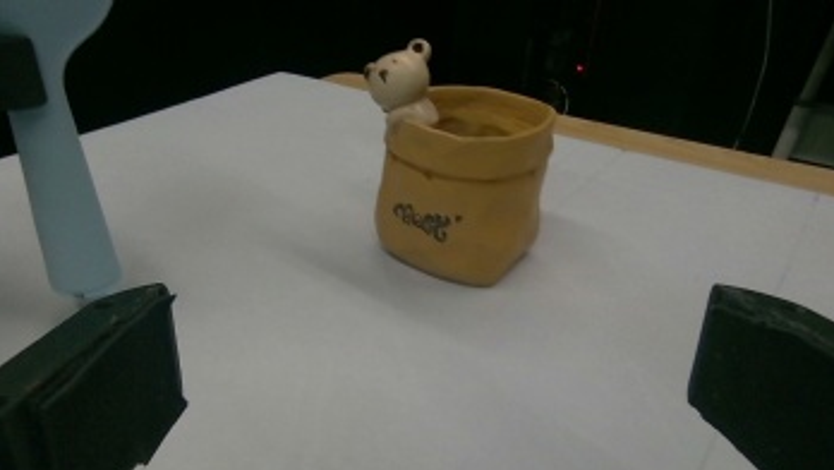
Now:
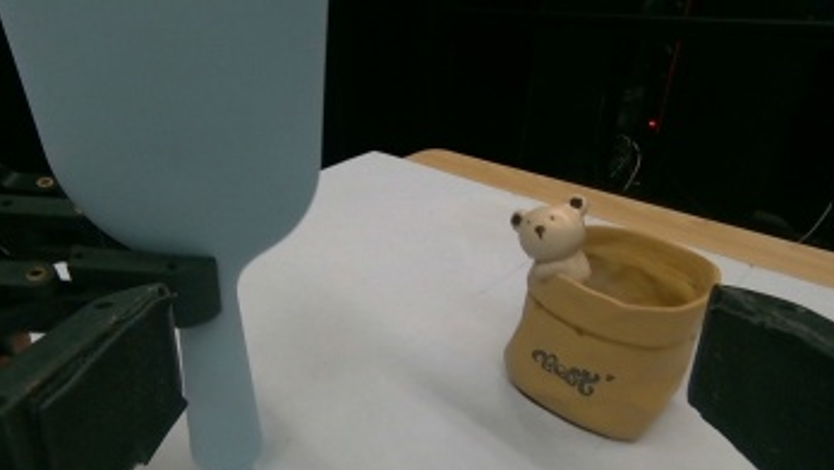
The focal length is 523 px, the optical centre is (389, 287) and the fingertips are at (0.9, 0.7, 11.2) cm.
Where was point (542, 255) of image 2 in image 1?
[390, 102]
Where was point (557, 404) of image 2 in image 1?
[419, 258]
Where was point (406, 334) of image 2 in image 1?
[288, 216]
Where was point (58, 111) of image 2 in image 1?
out of view
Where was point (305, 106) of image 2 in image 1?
out of view
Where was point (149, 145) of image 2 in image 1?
out of view
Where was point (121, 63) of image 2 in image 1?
out of view
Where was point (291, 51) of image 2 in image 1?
out of view
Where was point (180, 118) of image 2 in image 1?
out of view
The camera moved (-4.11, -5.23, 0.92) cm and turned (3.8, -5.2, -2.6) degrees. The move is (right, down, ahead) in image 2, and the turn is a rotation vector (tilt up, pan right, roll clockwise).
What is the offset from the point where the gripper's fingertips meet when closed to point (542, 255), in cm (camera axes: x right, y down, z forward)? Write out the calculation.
Match in image 1: (390, 102)
Lens distortion: small
Corrected for the turn = (390, 102) rotated by (-3.8, 5.2, 2.6) degrees = (445, 141)
Parallax in y = 141 − 255 = -114 px
Pixels from centre = 141 − 287 = -146 px
Depth = (focal length × move down − pixels from centre × move ahead) ÷ parallax = (523 × (-5.23) − (-146) × 0.92) ÷ (-114) = (-2735.29 − (-134.32)) ÷ (-114) = -2600.97 ÷ (-114) = 22.8 cm
Right of the camera = (x − centre x) × depth ÷ focal length = (542 − 389) × 22.8 ÷ 523 = 6.7 cm
Down from the camera = (y − centre y) × depth ÷ focal length = (255 − 287) × 22.8 ÷ 523 = -1.4 cm
Offset = (right, down, depth) − fingertips = (6.7, -1.4, 22.8) − (0.9, 0.7, 11.2) = (5.8, -2.1, 11.6) cm
Between the fingers? no
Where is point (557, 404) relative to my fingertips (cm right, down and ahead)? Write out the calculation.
Match in image 1: (419, 258)
Lens distortion: small
Corrected for the turn = (419, 258) rotated by (-3.8, 5.2, 2.6) degrees = (467, 295)
Parallax in y = 295 − 404 = -109 px
Pixels from centre = 295 − 287 = 8 px
Depth = (focal length × move down − pixels from centre × move ahead) ÷ parallax = (523 × (-5.23) − 8 × 0.92) ÷ (-109) = (-2735.29 − 7.36) ÷ (-109) = -2742.65 ÷ (-109) = 25.2 cm
Right of the camera = (x − centre x) × depth ÷ focal length = (557 − 389) × 25.2 ÷ 523 = 8.1 cm
Down from the camera = (y − centre y) × depth ÷ focal length = (404 − 287) × 25.2 ÷ 523 = 5.6 cm
Offset = (right, down, depth) − fingertips = (8.1, 5.6, 25.2) − (0.9, 0.7, 11.2) = (7.2, 4.9, 14.0) cm
Between the fingers? no
